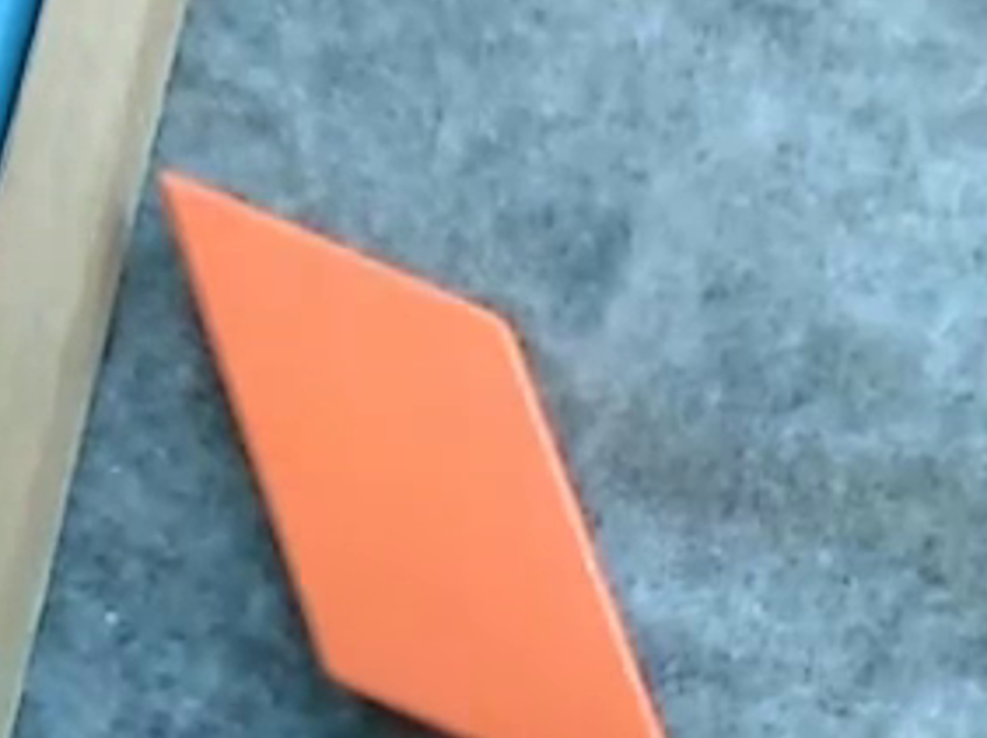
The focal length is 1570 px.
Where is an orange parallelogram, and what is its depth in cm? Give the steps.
Pixel: (411, 477)
Endpoints: (275, 536), (551, 434)
Apparent size = sqrt((551 - 275)^2 + (536 - 434)^2) = 294 px
Real size: about 2.5 cm
Distance = focal length * real size / apparent size = 1570 * 2.5 / 294 = 13.4 cm
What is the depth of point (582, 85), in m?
0.155
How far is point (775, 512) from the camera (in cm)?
14.8
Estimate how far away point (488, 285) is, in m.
0.150
